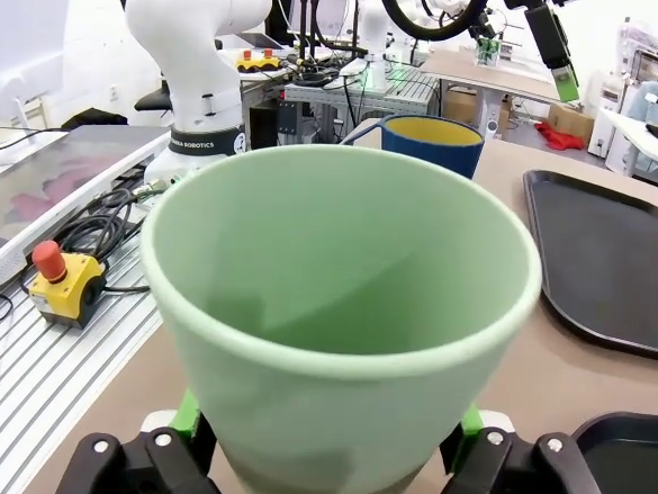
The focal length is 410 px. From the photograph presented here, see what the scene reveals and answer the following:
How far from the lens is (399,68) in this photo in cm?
202.5

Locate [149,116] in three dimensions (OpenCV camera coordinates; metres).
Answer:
(-1.483, -1.084, 2.997)

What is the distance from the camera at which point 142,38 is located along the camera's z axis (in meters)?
0.453

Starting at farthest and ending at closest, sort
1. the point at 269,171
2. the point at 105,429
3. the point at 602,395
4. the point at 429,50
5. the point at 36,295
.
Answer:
1. the point at 429,50
2. the point at 36,295
3. the point at 602,395
4. the point at 105,429
5. the point at 269,171

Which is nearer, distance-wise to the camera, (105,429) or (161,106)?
(105,429)

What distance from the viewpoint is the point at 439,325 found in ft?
0.374

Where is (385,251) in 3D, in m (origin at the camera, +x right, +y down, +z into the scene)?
(0.018, 0.001, 0.125)

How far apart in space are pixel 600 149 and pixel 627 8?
183.1cm

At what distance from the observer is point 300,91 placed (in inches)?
62.79

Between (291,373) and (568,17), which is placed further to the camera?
(568,17)

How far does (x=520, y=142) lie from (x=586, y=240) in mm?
3597

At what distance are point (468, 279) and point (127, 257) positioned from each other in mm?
580

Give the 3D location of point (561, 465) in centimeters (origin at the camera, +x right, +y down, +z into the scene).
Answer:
(5.5, 5.1, 7.3)

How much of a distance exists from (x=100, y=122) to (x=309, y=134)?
134.4 cm

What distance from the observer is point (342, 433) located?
63 millimetres

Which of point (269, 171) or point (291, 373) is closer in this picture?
point (291, 373)

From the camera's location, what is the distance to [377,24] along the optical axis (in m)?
1.386

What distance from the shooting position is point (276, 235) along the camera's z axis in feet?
0.407

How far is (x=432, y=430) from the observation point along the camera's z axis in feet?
0.235

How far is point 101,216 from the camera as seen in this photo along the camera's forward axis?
1.974 feet

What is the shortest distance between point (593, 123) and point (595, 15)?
132.7cm

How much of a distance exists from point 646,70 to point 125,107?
523.2 centimetres

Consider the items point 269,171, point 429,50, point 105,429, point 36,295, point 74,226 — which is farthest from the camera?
point 429,50
